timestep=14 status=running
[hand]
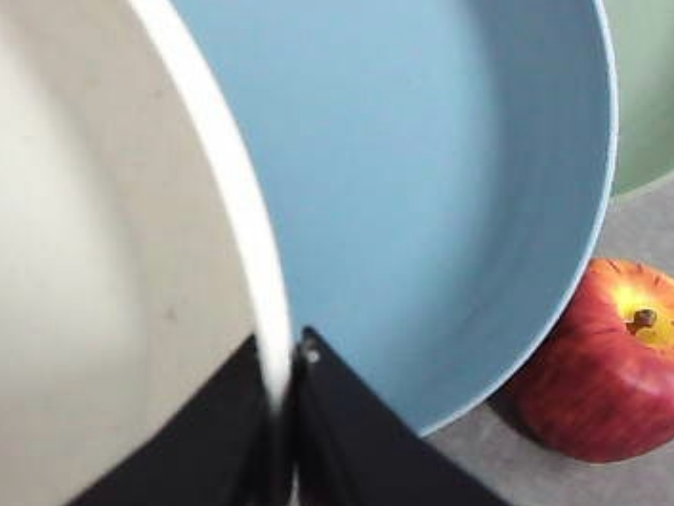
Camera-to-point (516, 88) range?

Its depth is about 9.0 inches.

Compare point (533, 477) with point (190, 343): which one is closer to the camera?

It's point (190, 343).

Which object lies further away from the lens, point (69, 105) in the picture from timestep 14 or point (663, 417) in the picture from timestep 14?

Point (663, 417) in the picture from timestep 14 is the more distant one.

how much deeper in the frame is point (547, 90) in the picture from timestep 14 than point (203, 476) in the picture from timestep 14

Point (547, 90) in the picture from timestep 14 is 5.2 inches farther back.

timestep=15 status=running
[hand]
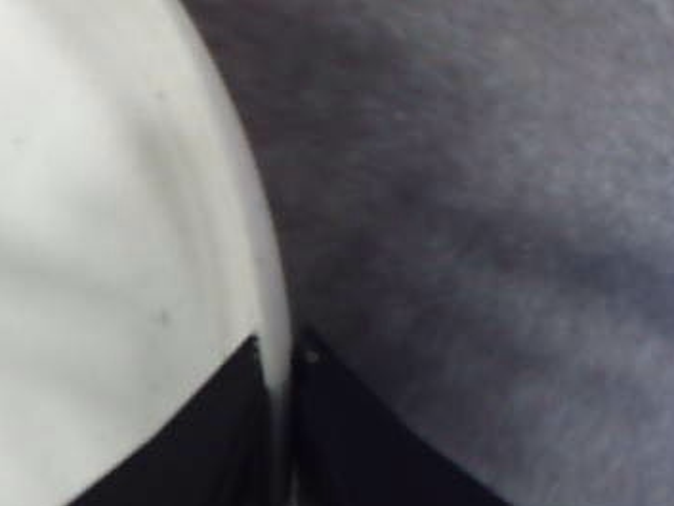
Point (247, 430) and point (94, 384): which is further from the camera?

It would be point (94, 384).

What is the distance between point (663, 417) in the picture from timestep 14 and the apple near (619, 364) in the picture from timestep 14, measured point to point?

My estimate is 1.0 inches.

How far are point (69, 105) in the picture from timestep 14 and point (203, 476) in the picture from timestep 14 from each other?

3.3 inches

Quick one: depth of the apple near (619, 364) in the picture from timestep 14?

Roughly 12.2 inches from the viewpoint.

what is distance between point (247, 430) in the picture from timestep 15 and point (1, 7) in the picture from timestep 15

Just about 3.8 inches.

